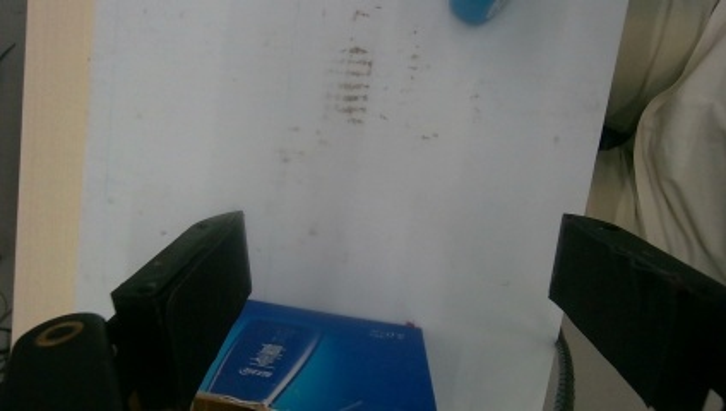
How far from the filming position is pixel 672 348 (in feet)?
0.199

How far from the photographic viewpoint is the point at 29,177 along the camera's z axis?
0.379 metres

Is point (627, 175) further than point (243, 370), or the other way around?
point (627, 175)

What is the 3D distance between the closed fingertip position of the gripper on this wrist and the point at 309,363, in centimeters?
20.6

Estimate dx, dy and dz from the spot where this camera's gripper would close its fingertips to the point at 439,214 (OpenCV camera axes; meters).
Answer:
(0.065, 0.003, 0.249)

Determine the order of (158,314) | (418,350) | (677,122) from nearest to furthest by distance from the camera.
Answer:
(158,314), (418,350), (677,122)

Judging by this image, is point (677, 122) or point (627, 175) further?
point (627, 175)

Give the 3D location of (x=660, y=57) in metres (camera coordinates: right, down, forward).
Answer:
(0.357, -0.177, 0.440)

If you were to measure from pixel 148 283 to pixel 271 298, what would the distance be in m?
0.326

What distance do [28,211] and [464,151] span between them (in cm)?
45.1

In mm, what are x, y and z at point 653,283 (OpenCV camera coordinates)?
(50, 14, 63)

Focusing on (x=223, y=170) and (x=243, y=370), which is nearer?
(x=243, y=370)

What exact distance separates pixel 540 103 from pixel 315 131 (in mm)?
214

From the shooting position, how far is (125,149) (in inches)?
14.53

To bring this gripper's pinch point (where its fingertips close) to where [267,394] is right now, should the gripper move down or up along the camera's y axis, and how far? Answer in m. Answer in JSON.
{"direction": "down", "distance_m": 0.114}

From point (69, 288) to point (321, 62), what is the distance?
35.3 cm

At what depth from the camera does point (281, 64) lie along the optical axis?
352mm

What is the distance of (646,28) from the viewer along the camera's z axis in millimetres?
436

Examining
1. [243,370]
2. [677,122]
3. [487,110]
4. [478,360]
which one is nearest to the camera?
[243,370]

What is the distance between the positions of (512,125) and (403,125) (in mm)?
104

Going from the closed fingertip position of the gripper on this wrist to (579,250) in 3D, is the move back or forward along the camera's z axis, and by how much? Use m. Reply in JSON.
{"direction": "back", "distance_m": 0.031}

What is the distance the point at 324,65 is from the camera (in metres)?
0.350

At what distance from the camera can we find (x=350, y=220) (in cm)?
36.4

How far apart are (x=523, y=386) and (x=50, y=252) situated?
20.08 inches

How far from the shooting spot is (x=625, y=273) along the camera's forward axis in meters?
0.069

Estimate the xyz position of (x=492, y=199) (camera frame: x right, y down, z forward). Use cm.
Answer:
(12.6, -0.5, 35.8)

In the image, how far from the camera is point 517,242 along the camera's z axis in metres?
0.362
